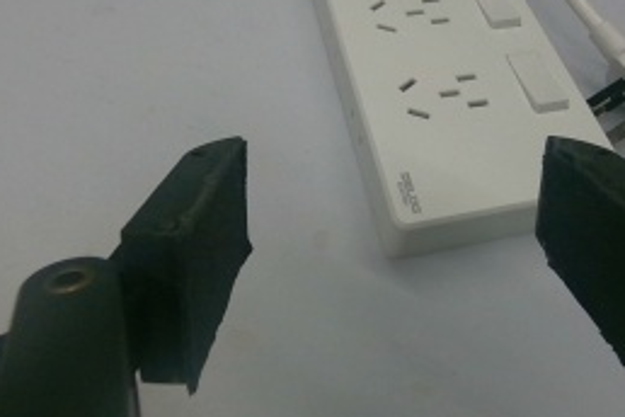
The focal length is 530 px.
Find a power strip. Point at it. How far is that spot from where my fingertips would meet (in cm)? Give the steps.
Where the fingertips would meet: at (387, 173), depth ≈ 11.2 cm
Power strip: at (459, 93), depth ≈ 19.7 cm
Forward = object depth - fingertip depth = 19.7 - 11.2 = 8.5 cm
Right of the fingertips ≈ 3.4 cm
Down from the fingertips ≈ -2.5 cm
Total distance = √(forward² + right² + down²) = √(8.5² + 3.4² + (-2.5)²) = 9.5 cm
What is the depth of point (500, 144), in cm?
18.5
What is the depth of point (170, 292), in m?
0.069
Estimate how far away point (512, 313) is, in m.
0.176
